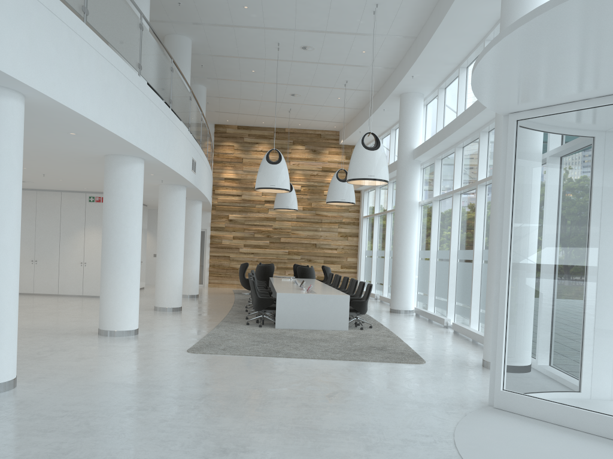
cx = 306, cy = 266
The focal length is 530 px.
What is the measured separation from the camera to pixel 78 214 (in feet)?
50.8

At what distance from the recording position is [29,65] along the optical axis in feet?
17.2

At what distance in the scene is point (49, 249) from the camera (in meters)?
15.5

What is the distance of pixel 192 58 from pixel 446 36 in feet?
22.8

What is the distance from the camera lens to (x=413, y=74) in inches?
521

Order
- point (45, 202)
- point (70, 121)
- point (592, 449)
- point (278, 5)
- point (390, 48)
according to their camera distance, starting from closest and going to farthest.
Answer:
point (592, 449) → point (70, 121) → point (278, 5) → point (390, 48) → point (45, 202)

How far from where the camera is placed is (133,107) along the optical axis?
799cm

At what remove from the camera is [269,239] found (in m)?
22.0

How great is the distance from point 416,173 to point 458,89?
285 centimetres

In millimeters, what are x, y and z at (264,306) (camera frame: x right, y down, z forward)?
(-866, 836, 10895)

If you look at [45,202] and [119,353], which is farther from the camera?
[45,202]

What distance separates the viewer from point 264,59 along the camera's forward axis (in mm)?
14162

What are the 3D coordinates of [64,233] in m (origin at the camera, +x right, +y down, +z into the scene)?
(-7.05, -0.94, 15.49)

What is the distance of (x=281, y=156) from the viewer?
1311 centimetres

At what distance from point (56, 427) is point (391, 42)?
11.4 m

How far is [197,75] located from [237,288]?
908 cm

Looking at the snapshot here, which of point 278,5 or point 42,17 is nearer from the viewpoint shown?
point 42,17

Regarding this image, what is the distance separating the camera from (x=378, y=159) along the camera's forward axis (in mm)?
10682

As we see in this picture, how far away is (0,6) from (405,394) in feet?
18.3

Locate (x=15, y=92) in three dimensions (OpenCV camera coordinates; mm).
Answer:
(-2974, -1779, 5421)

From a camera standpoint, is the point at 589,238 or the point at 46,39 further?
the point at 46,39

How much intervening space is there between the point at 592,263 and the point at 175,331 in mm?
7245

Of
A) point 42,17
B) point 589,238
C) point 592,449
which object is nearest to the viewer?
point 592,449
